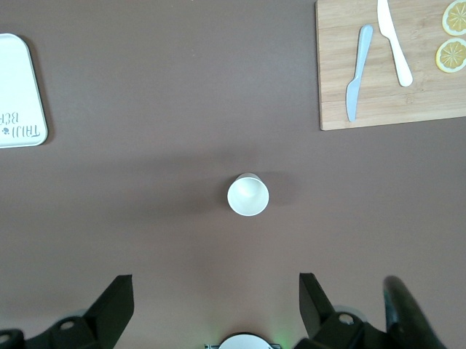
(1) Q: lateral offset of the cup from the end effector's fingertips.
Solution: Right by 0.044 m
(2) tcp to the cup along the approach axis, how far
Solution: 0.428 m
